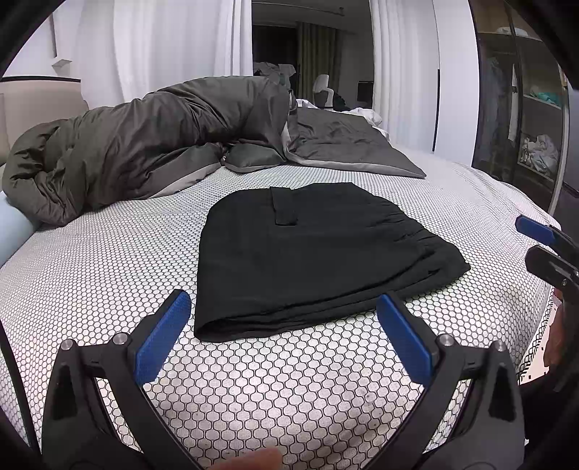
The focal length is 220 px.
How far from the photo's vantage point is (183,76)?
1.387 m

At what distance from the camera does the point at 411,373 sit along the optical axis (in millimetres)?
63

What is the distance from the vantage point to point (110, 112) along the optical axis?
1.493 feet

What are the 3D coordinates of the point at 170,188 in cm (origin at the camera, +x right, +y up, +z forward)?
(-33.9, 12.6, 60.1)

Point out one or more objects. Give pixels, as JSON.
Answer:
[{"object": "honeycomb-patterned bed sheet", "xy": [108, 260]}, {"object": "black pants", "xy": [311, 260]}, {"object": "glass wardrobe", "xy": [521, 119]}]

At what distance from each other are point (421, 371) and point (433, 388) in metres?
0.018

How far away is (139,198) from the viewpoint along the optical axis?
1.854ft

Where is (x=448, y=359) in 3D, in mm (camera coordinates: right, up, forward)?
(53, -42, 49)

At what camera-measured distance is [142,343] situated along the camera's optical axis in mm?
60

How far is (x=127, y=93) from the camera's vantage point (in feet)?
4.480

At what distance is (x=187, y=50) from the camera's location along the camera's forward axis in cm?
126.6

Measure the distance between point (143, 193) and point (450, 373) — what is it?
0.722 meters

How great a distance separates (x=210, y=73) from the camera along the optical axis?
4.631 ft
